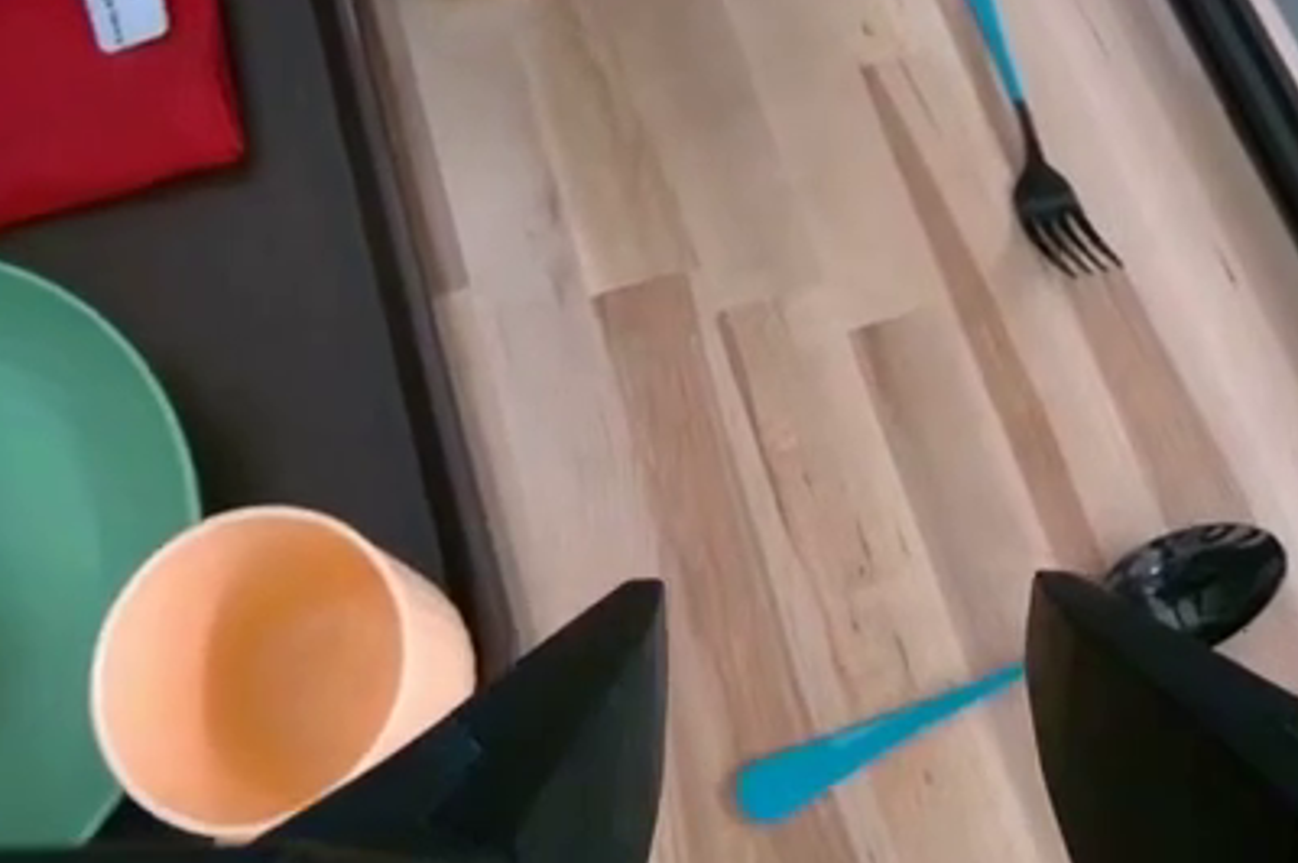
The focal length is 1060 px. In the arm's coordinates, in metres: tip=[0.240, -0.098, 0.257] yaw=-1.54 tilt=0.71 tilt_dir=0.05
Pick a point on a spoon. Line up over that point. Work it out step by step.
Spoon: pixel (1202, 575)
Going straight down, the gripper lands at: (790, 766)
Error right in the image ≈ 0.140 m
Error up in the image ≈ 0.060 m
Image right, in the arm's axes = (cos(yaw), sin(yaw)) = (cos(-1.54), sin(-1.54)) = (0.031, -1.000)
Image up, in the arm's axes = (-sin(yaw), cos(yaw)) = (1.000, 0.031)
Move = error right · image right + error up · image up = 0.140 · (0.031, -1.000) + 0.060 · (1.000, 0.031) = (0.064, -0.138) m
Target = tip + move = (0.240, -0.098) + (0.064, -0.138) = (0.304, -0.236) m
Length of the move = √(0.064² + (-0.138)²) = 0.152 m
Already lined up (within 0.02 m)? 0.152 ≥ 0.02, so no
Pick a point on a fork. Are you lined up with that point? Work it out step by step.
Fork: pixel (1059, 228)
Going straight down, the gripper lands at: (790, 766)
Error right in the image ≈ 0.109 m
Error up in the image ≈ 0.202 m
Image right, in the arm's axes = (cos(yaw), sin(yaw)) = (cos(-1.54), sin(-1.54)) = (0.031, -1.000)
Image up, in the arm's axes = (-sin(yaw), cos(yaw)) = (1.000, 0.031)
Move = error right · image right + error up · image up = 0.109 · (0.031, -1.000) + 0.202 · (1.000, 0.031) = (0.205, -0.103) m
Target = tip + move = (0.240, -0.098) + (0.205, -0.103) = (0.445, -0.201) m
Length of the move = √(0.205² + (-0.103)²) = 0.229 m
Lined up (within 0.02 m)? 0.229 ≥ 0.02, so no
